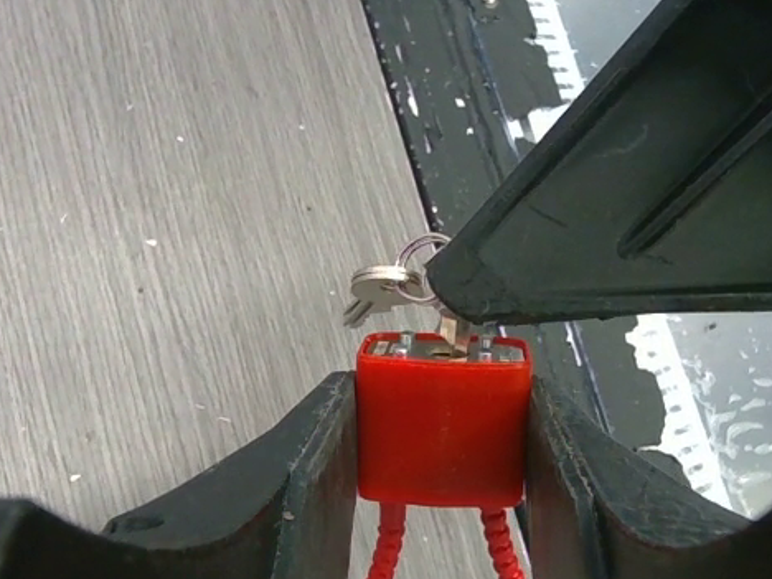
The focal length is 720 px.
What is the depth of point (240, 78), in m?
0.329
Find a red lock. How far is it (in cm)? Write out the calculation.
Position in the image: (442, 406)
Edge pixels: (438, 506), (444, 341)
Size in pixels = √((444 - 438)² + (506 - 341)²) = 165 px
True size ≈ 3.2 cm
Depth = focal length · true size / size in pixels = 720 · 3.2 / 165 = 14.0 cm
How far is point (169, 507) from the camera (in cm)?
8.0
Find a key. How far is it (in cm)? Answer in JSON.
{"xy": [375, 282], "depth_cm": 14.2}
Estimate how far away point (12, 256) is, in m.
0.267
